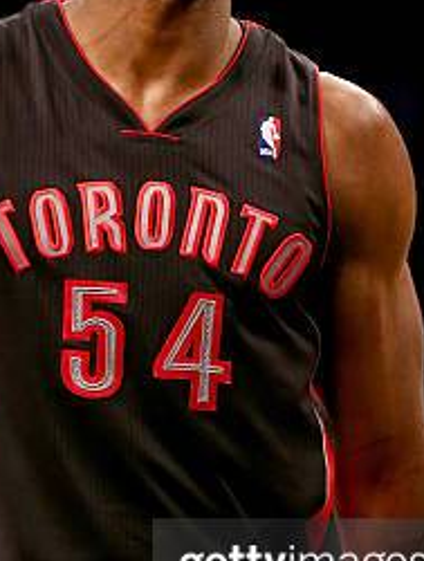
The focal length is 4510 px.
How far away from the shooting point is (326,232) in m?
5.40

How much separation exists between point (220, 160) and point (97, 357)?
1.01 ft

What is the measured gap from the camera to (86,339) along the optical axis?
522 cm

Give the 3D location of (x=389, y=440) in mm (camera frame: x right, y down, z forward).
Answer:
(221, 200, 5635)

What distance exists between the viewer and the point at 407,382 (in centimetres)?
562

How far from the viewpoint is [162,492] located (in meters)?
5.22

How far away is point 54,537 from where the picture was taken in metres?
5.19

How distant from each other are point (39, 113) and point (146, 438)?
1.43 ft

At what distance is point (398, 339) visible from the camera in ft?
18.2

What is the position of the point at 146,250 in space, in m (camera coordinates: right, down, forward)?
(-0.08, -0.04, 5.24)

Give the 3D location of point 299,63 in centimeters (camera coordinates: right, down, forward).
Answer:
(11, -27, 565)

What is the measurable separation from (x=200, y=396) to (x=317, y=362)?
1.04 feet

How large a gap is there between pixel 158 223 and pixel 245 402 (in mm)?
235

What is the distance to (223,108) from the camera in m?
5.46

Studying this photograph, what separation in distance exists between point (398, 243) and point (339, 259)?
0.08 meters

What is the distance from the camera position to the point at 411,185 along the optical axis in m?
5.51

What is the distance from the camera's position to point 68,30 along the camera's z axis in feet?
18.3

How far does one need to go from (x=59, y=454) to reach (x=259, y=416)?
248 millimetres
